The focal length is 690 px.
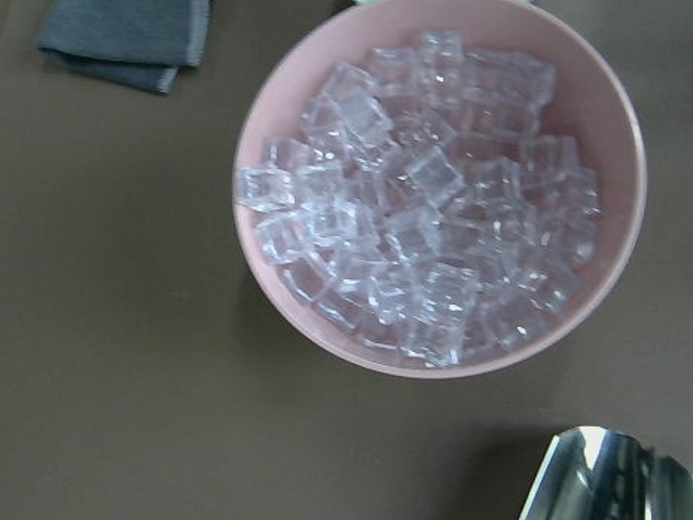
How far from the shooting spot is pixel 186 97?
49.1 cm

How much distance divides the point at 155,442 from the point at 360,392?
139 millimetres

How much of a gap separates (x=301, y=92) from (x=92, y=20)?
22.6cm

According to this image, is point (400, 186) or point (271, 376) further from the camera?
point (271, 376)

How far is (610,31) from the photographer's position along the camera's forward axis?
43.8cm

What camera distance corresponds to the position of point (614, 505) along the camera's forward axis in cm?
36.3

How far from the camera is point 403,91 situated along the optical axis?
395 millimetres

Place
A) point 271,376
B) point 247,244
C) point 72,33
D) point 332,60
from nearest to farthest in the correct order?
point 247,244 → point 332,60 → point 271,376 → point 72,33

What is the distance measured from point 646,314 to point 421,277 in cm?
13.5

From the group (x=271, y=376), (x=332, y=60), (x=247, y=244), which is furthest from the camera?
(x=271, y=376)

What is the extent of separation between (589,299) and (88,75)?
1.294ft

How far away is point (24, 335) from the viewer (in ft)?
1.559

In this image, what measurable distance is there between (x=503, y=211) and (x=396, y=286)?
0.071 m

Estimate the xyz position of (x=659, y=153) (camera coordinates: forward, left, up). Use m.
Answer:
(0.416, -0.183, 0.062)

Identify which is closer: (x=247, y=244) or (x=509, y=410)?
(x=247, y=244)

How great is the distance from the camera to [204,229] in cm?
46.5

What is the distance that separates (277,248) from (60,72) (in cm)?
28.0

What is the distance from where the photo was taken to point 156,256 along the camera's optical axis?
0.468 m

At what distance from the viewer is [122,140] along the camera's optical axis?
49.4cm

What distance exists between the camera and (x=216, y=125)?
48.1 cm

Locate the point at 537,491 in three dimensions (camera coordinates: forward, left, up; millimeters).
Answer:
(361, -99, -120)

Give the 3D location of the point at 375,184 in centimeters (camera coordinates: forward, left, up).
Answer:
(38.3, -1.6, 4.1)
